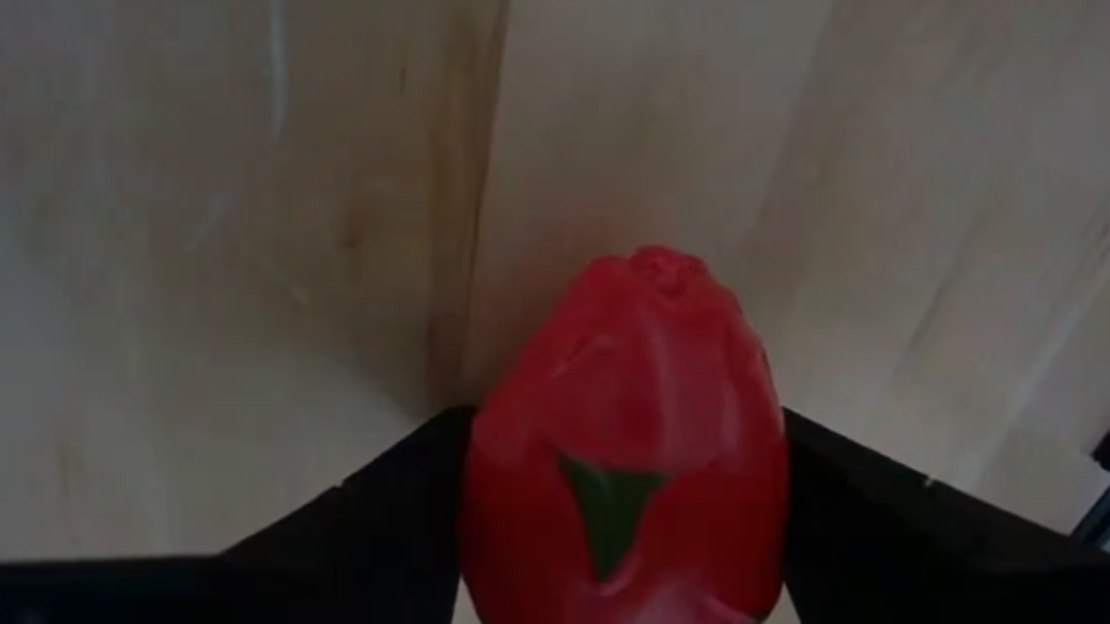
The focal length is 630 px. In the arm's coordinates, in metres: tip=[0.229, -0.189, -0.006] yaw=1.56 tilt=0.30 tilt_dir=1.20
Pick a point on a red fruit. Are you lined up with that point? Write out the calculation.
Red fruit: pixel (623, 459)
Spot straight below the gripper: (615, 439)
Gap right in the image ≈ -0.011 m
Gap up in the image ≈ 0.020 m (as if seen from straight overhead; perspective puts the point's pixel below the landing spot)
Image right, in the arm's axes = (cos(yaw), sin(yaw)) = (cos(1.56), sin(1.56)) = (0.011, 1.000)
Image up, in the arm's axes = (-sin(yaw), cos(yaw)) = (-1.000, 0.011)
Move = gap right × image right + gap up × image up = -0.011 × (0.011, 1.000) + 0.020 × (-1.000, 0.011) = (-0.020, -0.011) m
Target = tip + move = (0.229, -0.189) + (-0.020, -0.011) = (0.209, -0.200) m
Length of the move = √((-0.020)² + (-0.011)²) = 0.023 m
Lined up (within 0.02 m)? 0.023 ≥ 0.02, so no
